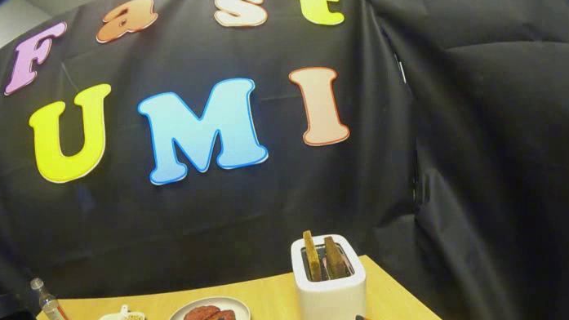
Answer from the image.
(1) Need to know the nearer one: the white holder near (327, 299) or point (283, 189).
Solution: That would be the white holder near (327, 299).
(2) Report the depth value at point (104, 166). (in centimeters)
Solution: 66.6 cm.
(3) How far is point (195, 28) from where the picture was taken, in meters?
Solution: Approximately 0.769 m.
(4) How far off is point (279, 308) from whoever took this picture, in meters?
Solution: About 0.501 m from the camera.
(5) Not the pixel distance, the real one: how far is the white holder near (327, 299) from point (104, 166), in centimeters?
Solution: About 73.3 cm, straight-line.
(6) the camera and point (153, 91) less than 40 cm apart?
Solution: no
